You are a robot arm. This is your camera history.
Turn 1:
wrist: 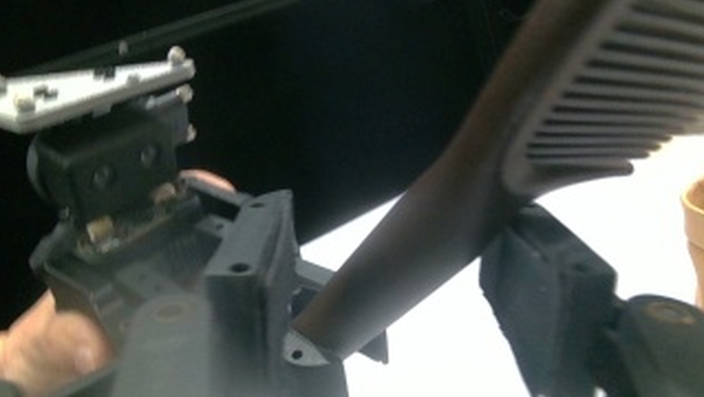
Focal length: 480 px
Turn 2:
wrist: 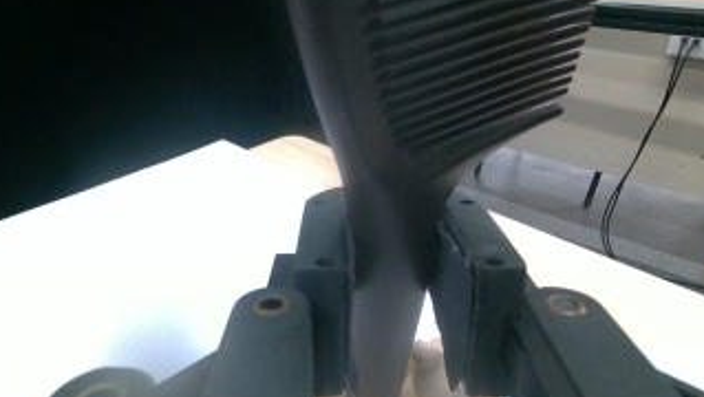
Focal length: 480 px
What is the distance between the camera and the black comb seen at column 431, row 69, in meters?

Its depth is about 0.07 m.

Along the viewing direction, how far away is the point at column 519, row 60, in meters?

Roughly 0.07 m.

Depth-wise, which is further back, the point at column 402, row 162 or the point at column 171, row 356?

the point at column 171, row 356

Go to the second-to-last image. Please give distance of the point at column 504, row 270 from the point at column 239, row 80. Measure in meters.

roughly 1.22 m

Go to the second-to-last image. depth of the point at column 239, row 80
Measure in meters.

Around 1.22 m.

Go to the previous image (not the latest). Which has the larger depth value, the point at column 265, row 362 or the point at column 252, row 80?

The point at column 252, row 80 is the more distant one.

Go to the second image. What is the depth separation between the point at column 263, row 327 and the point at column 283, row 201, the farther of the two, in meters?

About 0.37 m further away.

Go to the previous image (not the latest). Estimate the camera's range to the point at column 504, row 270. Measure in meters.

0.09 m.

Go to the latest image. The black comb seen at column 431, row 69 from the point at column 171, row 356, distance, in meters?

About 0.27 m apart.

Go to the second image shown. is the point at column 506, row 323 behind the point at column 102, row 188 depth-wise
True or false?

false

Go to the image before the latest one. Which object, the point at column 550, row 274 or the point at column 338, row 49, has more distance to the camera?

the point at column 338, row 49

